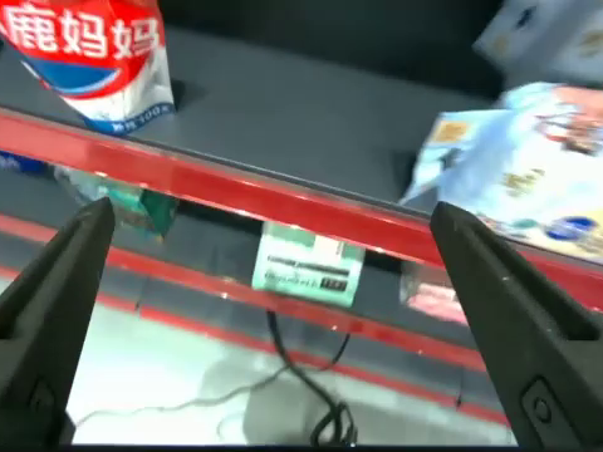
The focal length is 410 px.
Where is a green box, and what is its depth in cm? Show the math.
Pixel: (308, 263)
Endpoints: (258, 254), (358, 274)
Apparent span = √((358 − 258)² + (274 − 254)²) = 102 px
True span ≈ 17.0 cm
Distance = focal length × true span ÷ apparent span = 410 × 17.0 ÷ 102 = 68.3 cm
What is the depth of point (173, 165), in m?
0.36
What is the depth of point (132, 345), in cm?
118.0
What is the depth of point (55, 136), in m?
0.37
